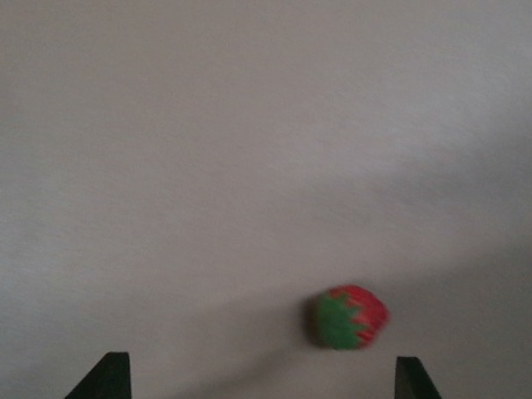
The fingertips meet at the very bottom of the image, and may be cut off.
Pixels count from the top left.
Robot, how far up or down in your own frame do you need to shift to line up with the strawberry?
up by 9 mm

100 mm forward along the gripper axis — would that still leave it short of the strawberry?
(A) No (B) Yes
A

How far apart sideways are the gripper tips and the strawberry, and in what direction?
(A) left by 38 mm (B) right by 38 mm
B

